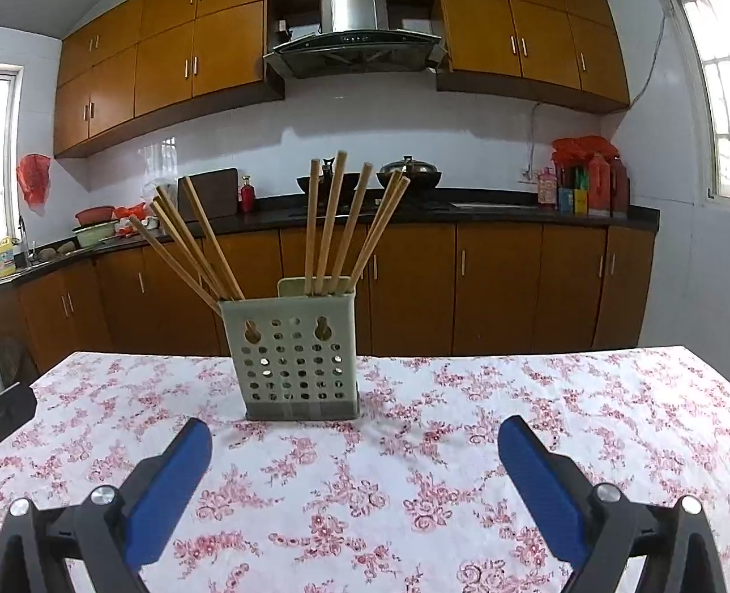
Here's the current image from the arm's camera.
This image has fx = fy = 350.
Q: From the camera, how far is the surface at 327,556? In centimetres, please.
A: 19.6
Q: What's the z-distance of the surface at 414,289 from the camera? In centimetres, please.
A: 151.4
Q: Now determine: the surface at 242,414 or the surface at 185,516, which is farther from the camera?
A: surface at 242,414
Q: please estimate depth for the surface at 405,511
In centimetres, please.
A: 23.8
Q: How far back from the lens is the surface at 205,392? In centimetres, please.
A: 40.9
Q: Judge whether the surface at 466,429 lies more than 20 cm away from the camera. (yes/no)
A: yes
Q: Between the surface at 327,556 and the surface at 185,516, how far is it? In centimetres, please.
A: 12.6
